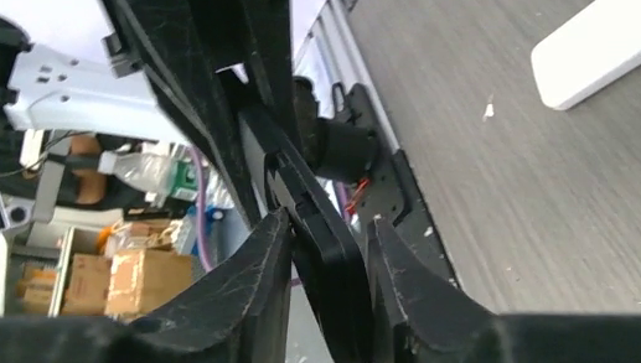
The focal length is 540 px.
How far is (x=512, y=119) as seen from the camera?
405 millimetres

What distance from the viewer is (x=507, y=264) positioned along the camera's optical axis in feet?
1.26

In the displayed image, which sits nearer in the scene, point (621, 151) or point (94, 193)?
point (621, 151)

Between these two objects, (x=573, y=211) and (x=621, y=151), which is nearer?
(x=621, y=151)

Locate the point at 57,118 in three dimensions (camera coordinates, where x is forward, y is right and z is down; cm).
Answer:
(45.3, -21.9, -5.3)

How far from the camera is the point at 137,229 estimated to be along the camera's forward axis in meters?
3.71

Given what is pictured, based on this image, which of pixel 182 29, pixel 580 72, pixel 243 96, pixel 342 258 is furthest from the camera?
pixel 580 72

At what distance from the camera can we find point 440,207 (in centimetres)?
46.2

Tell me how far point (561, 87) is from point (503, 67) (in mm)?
82

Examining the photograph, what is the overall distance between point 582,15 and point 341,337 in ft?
1.02

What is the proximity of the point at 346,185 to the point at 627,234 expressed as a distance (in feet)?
1.01

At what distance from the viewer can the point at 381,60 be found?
60.6 cm

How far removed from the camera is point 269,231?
0.12 metres

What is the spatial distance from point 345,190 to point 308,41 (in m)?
0.32

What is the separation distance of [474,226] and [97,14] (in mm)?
574

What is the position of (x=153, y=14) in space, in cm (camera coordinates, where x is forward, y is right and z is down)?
(16.9, -5.3, -5.3)

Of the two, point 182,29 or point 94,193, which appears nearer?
point 182,29

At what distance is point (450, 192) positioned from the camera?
1.492 feet

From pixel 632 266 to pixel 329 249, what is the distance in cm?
25.4

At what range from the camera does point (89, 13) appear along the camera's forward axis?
712 mm

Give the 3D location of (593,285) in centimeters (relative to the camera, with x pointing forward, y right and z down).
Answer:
(32.0, 16.6, 6.3)

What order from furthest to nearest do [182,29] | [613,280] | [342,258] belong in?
[613,280], [182,29], [342,258]

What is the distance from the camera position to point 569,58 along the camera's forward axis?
1.135 feet
